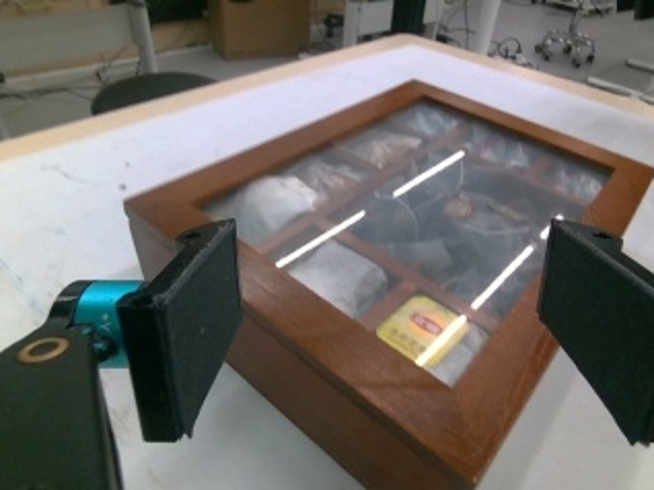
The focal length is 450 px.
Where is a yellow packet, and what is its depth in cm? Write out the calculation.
Location: (422, 330)
Edges: (401, 307), (445, 350)
Apparent size = sqrt((445 - 401)^2 + (350 - 307)^2) = 62 px
True size ≈ 2.6 cm
Depth = focal length * true size / apparent size = 450 * 2.6 / 62 = 18.9 cm
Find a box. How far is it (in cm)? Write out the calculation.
Location: (391, 206)
Edges: (219, 163), (552, 352)
Apparent size = sqrt((552 - 219)^2 + (352 - 163)^2) = 383 px
True size ≈ 19.2 cm
Depth = focal length * true size / apparent size = 450 * 19.2 / 383 = 22.6 cm
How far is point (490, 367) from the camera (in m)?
0.163
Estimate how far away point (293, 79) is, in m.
0.532
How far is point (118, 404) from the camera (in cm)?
20.0
